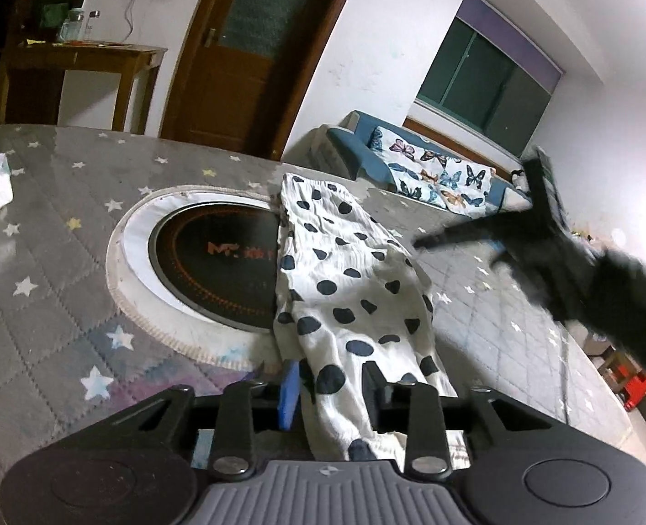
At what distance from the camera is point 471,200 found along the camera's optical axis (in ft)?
8.289

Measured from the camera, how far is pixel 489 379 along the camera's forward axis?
0.330 metres

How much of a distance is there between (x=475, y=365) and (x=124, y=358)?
13.67 inches

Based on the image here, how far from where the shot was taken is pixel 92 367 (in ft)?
0.602

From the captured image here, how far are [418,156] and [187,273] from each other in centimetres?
224.9

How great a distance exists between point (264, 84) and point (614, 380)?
3.230m

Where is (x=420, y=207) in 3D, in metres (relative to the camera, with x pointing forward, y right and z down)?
(0.775, 0.230, -0.131)

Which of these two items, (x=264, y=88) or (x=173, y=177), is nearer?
(x=173, y=177)

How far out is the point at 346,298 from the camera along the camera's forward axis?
338 millimetres

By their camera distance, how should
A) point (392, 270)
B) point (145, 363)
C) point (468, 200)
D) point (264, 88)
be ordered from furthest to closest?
point (468, 200) → point (264, 88) → point (392, 270) → point (145, 363)

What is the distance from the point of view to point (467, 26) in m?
2.550

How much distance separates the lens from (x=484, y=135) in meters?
3.323

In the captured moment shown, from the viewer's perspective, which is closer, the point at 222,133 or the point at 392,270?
the point at 392,270

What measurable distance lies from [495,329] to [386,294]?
19.8 centimetres

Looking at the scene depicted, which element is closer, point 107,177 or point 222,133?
point 107,177

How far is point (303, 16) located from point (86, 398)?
2.529 m

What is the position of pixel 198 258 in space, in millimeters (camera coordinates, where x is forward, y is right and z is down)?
(327, -125, -5)

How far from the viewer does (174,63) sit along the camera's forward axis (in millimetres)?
1710

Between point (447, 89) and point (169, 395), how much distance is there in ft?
11.884

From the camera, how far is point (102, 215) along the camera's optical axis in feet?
1.047

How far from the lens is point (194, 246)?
341mm

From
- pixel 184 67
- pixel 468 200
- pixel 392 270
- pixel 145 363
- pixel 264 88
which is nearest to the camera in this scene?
pixel 145 363

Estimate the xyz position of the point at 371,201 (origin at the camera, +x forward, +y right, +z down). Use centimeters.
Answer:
(66.0, 9.4, -12.0)
